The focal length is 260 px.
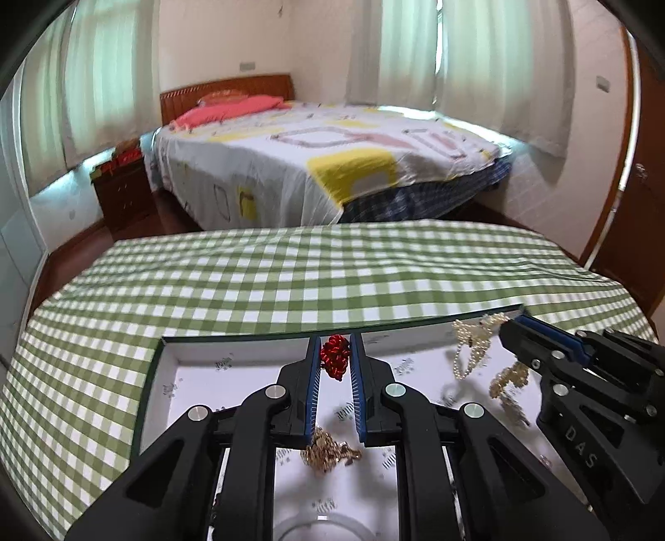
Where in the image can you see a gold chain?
(328,451)

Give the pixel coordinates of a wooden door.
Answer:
(640, 199)

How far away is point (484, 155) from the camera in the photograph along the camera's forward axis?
3.031ft

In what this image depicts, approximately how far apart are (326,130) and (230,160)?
0.977 ft

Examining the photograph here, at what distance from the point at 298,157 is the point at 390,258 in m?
0.254

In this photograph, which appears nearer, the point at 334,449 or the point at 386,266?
the point at 334,449

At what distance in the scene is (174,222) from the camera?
4.705 ft

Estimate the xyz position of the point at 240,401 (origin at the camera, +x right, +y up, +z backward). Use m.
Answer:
(-0.072, -0.093, -0.168)

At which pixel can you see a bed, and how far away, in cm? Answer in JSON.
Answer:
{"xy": [316, 158], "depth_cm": 41.2}

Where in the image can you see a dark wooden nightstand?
(122, 191)

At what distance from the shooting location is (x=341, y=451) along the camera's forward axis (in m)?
0.142

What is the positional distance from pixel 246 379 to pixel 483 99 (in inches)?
65.21

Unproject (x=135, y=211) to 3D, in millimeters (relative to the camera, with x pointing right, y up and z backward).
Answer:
(-1514, 507, -1434)

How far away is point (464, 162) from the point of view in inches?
30.49

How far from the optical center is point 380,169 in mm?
470

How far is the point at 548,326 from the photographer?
0.108m

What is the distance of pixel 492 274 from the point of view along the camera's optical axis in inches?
10.96

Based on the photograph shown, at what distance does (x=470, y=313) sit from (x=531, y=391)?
10.0cm

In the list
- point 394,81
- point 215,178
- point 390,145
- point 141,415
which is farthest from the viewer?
point 394,81

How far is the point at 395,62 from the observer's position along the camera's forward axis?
4.050ft

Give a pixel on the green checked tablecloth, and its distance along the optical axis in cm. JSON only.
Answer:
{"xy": [291, 274], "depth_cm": 28.2}

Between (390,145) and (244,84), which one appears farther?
(244,84)
